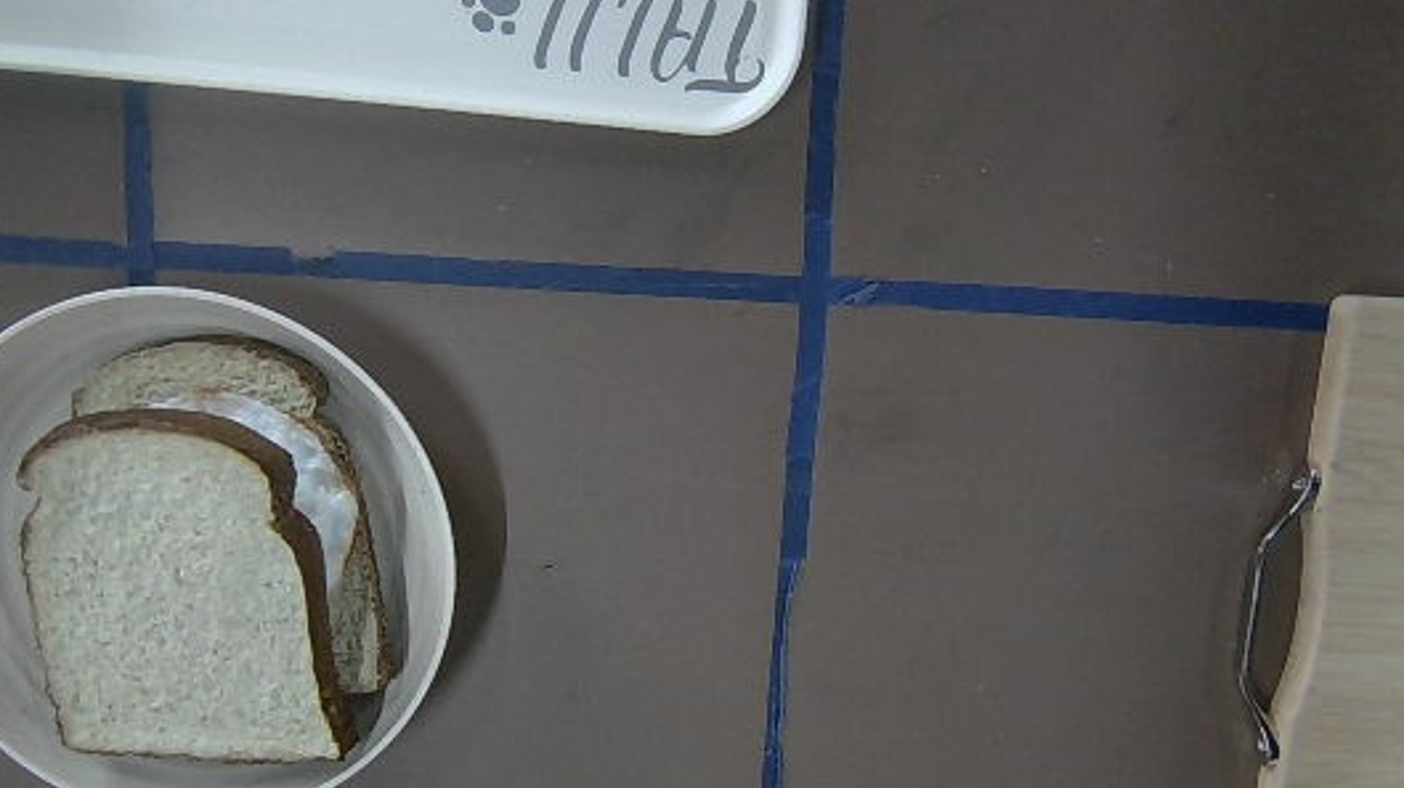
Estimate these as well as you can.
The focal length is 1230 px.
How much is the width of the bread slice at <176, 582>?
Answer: 10.5 cm.
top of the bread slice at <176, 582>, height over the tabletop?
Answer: 5.9 cm.
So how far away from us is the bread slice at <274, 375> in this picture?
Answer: 43.4 cm.
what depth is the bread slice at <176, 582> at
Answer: 42.1 cm.
